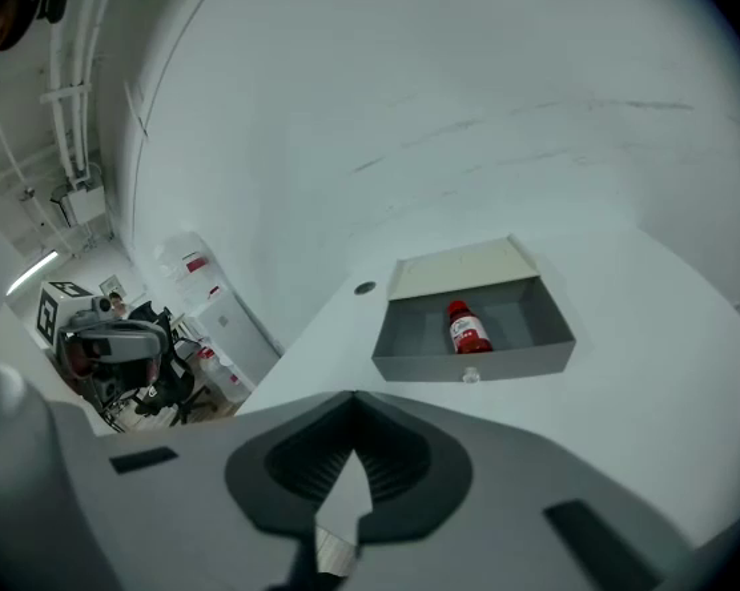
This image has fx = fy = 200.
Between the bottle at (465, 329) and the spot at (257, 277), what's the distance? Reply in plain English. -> I get 97.5 centimeters.
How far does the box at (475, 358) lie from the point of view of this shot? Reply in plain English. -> Its depth is about 20.1 centimeters.
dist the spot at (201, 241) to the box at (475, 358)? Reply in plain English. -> Roughly 139.7 centimeters.
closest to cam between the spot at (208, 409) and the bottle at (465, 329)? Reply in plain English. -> That's the bottle at (465, 329).
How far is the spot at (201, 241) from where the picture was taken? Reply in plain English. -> 95.0 centimeters or so.
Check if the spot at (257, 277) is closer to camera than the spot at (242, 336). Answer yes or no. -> Yes.
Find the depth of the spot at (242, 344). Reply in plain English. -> Around 112.0 centimeters.
